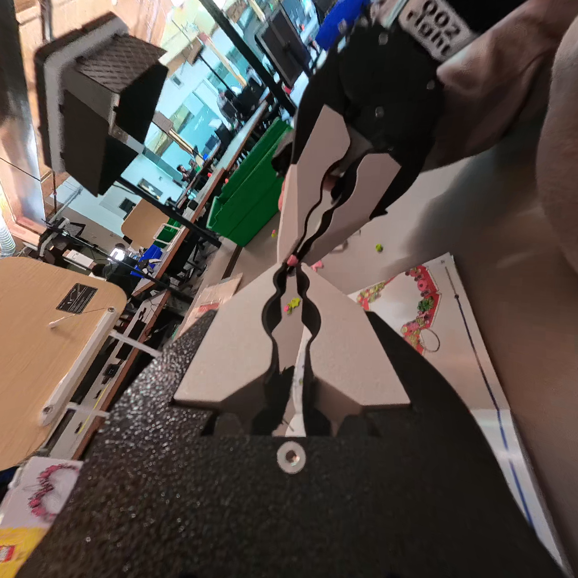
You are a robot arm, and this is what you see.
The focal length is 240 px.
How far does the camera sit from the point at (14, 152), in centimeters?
About 312.4 cm.
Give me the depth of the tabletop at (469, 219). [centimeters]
About 22.1 cm.
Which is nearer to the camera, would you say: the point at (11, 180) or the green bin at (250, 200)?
The green bin at (250, 200).
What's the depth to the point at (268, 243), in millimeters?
About 526 mm.
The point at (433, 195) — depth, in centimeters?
About 26.4 cm.
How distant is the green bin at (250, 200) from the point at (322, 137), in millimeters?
About 427 mm.
